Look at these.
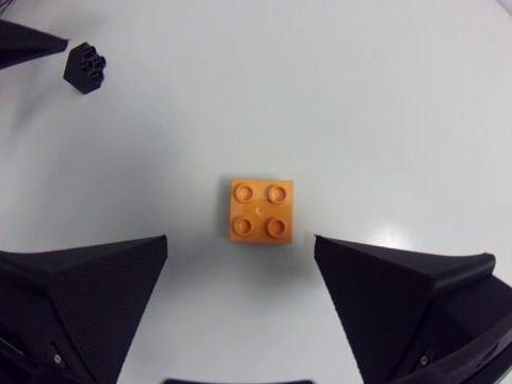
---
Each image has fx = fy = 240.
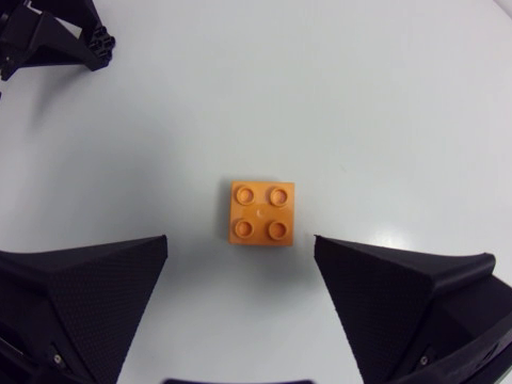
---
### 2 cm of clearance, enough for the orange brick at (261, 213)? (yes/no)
No.

